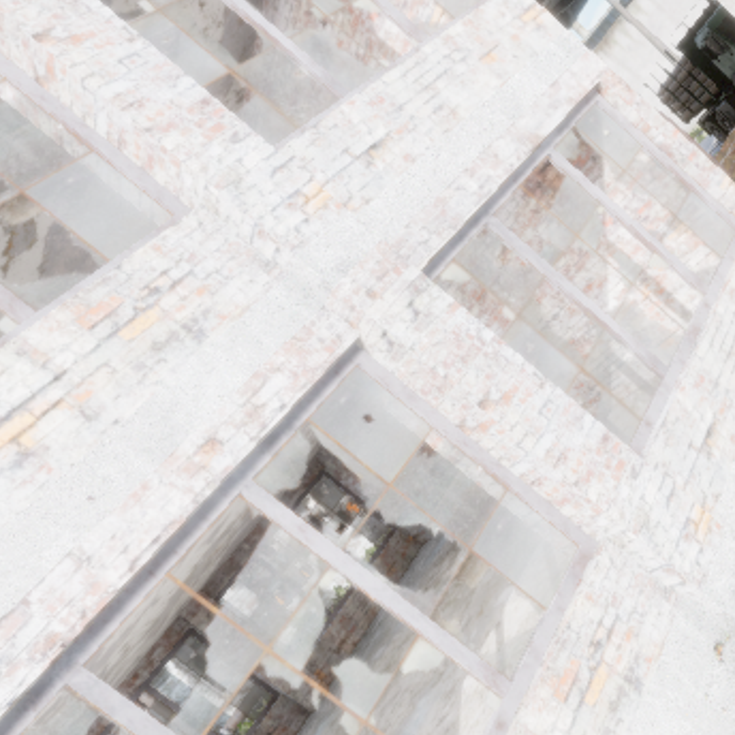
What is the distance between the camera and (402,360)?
459cm

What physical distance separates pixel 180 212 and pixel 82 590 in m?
2.56

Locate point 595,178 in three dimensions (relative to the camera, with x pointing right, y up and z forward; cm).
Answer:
(260, 207, 797)

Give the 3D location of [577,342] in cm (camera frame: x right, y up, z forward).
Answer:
(294, 30, 942)

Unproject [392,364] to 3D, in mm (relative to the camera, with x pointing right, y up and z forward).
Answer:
(183, -7, 4680)

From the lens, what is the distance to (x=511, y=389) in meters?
4.61

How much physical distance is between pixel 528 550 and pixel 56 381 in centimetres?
617

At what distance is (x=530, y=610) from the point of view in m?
6.73

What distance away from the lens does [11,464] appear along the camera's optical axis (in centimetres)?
354

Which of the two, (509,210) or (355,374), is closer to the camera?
(355,374)

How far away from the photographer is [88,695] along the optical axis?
10.4 ft

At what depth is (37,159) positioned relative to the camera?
7544mm

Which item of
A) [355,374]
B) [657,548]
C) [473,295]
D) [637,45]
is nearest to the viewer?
[657,548]

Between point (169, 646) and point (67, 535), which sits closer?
point (67, 535)

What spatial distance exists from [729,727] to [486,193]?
4.42 meters

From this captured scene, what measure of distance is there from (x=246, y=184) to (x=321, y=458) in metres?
11.2

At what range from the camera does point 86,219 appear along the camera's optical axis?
29.3ft

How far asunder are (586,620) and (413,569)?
34.4ft

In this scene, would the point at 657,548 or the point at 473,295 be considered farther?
the point at 473,295

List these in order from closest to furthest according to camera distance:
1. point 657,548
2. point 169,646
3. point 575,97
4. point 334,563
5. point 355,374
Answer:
1. point 334,563
2. point 657,548
3. point 355,374
4. point 575,97
5. point 169,646

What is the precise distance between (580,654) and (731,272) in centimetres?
443

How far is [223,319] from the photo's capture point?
4.38m

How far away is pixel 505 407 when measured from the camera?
14.8 ft
